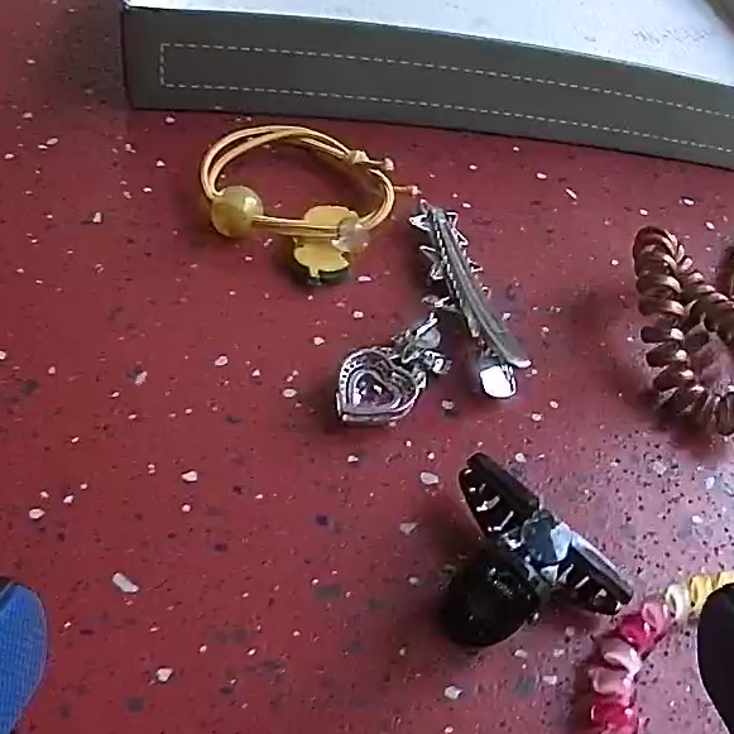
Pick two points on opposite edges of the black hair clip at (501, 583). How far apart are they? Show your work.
Actual size ≈ 3.1 cm
Endpoints: (453, 639), (559, 518)
Apparent size = √((559 - 453)² + (639 - 518)²) = 161 px
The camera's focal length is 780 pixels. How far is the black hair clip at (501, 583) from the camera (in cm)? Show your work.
Distance = focal length × actual size / apparent size = 780 × 3.1 / 161 = 15.0 cm
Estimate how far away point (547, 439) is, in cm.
17.8
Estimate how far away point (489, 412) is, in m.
0.181
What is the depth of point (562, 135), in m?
0.250
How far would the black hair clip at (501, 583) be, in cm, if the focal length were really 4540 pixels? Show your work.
Distance = focal length × actual size / apparent size = 4540 × 3.1 / 161 = 87.4 cm
